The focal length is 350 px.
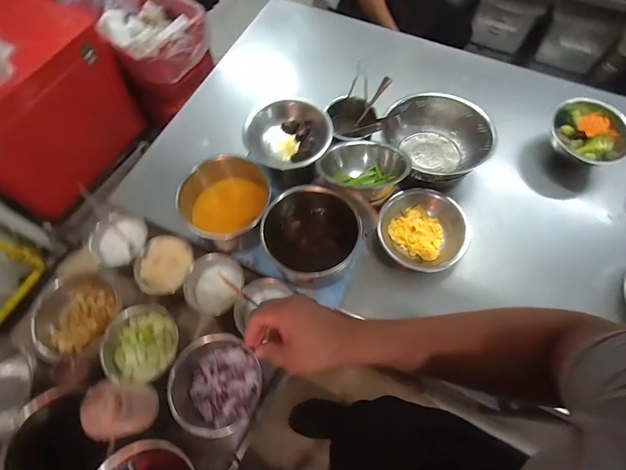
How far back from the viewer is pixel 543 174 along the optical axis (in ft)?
2.58

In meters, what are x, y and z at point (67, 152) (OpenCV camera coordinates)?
(-1.083, -0.363, 1.546)

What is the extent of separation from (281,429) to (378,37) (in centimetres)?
137.7

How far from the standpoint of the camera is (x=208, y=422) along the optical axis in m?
0.65

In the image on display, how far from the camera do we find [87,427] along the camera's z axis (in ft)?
1.56

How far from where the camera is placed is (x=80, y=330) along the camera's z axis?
0.73 m

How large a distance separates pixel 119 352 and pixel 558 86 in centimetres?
115.4

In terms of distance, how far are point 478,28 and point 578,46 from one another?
0.49m

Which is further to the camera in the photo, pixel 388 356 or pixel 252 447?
pixel 252 447

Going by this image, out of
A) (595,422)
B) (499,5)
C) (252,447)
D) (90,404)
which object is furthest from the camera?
(499,5)

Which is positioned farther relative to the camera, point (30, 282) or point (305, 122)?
point (30, 282)

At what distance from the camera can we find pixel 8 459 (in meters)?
0.55

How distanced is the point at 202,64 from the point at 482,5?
1447 millimetres

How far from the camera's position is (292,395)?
4.496 feet

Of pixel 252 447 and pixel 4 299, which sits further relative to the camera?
pixel 4 299

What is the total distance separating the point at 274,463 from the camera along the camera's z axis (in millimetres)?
1284

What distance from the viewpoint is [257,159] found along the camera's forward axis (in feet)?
2.31

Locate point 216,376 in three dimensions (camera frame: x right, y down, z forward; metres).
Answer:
(-0.185, 0.270, 0.669)

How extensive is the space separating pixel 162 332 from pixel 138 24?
4.495 feet

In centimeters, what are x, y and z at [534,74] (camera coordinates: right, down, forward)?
(55.4, -40.0, 87.7)

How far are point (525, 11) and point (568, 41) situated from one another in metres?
0.26

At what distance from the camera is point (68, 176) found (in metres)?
1.58

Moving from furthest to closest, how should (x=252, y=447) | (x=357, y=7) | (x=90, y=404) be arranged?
(x=357, y=7)
(x=252, y=447)
(x=90, y=404)
